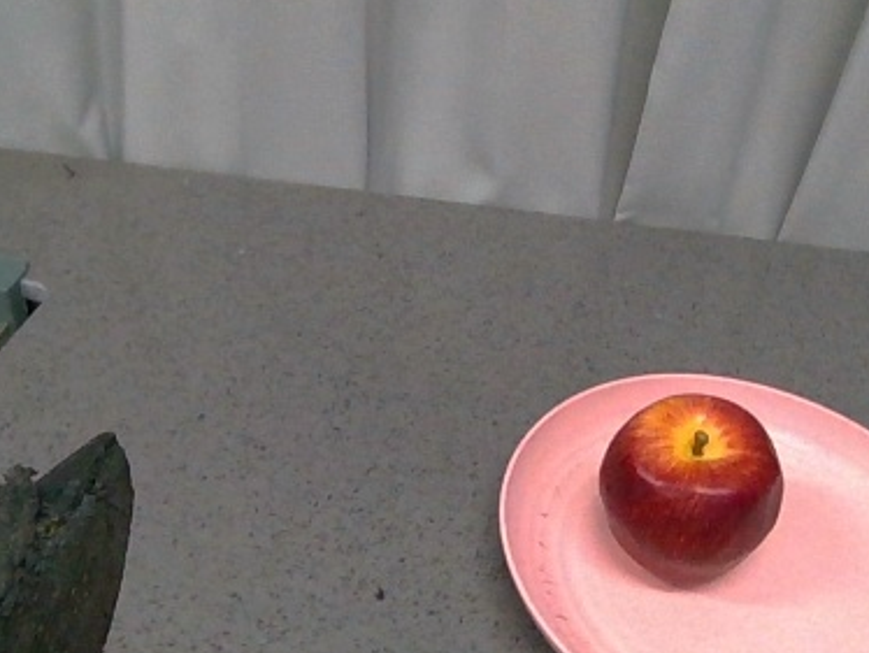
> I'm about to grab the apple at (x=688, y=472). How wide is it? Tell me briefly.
Edge to edge, the apple at (x=688, y=472) spans 3.3 in.
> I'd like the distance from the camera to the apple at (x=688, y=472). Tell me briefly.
The camera is separated from the apple at (x=688, y=472) by 15.8 in.
